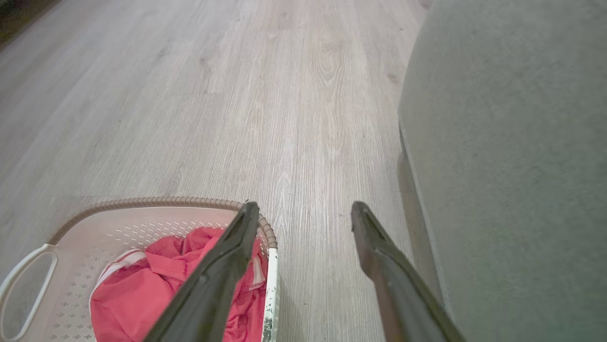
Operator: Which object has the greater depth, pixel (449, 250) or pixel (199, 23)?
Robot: Pixel (199, 23)
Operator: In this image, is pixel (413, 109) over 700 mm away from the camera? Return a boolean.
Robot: False
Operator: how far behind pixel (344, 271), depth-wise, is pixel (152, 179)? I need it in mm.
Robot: 128 mm
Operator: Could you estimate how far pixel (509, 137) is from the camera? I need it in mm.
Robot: 166 mm
